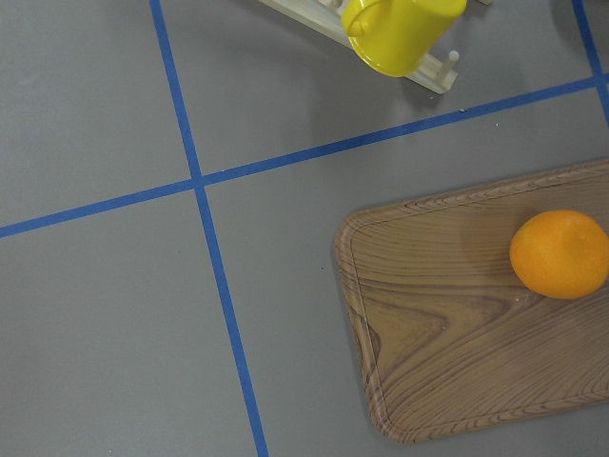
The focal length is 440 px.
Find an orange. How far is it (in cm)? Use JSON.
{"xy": [559, 255], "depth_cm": 34.7}
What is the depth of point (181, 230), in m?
0.430
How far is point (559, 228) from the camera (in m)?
0.355
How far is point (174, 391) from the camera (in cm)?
42.4
